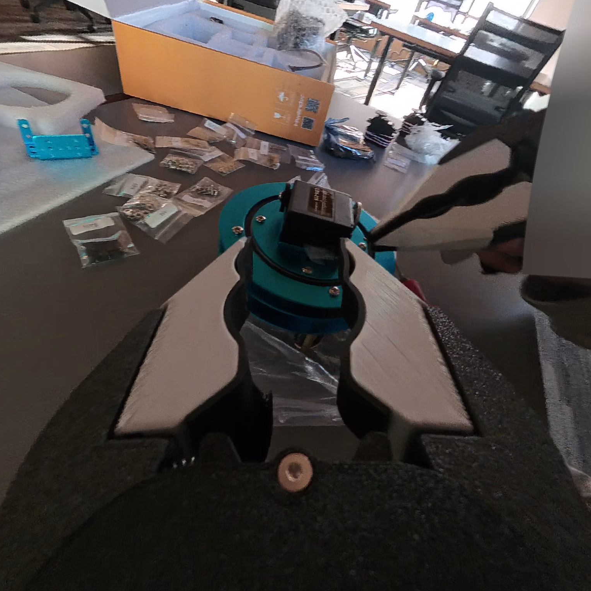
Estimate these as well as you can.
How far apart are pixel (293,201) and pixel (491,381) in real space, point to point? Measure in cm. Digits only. 13.7
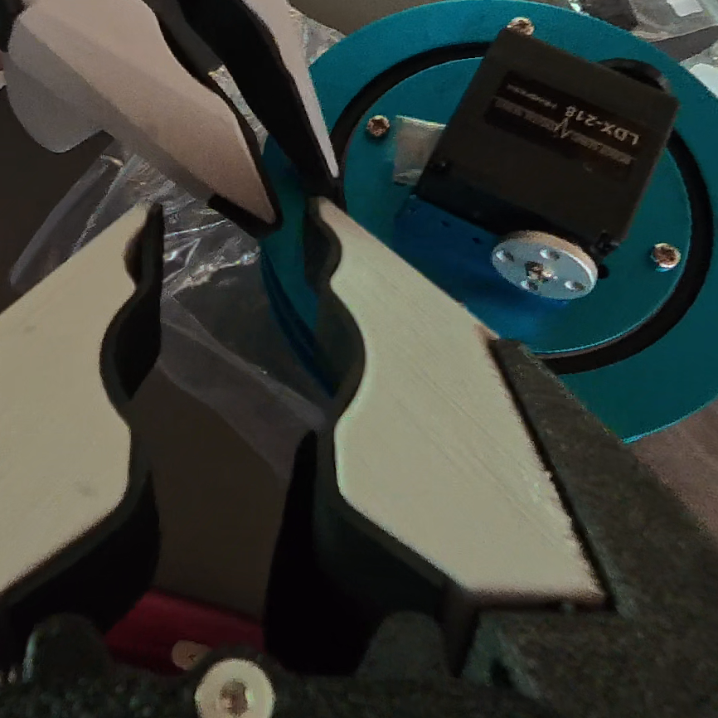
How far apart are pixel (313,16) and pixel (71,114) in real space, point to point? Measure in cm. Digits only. 15.9
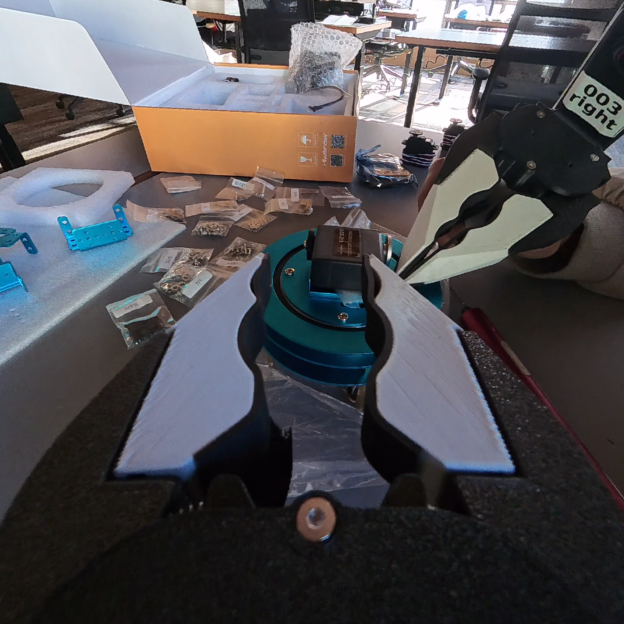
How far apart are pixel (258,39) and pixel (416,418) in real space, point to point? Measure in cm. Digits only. 256.4
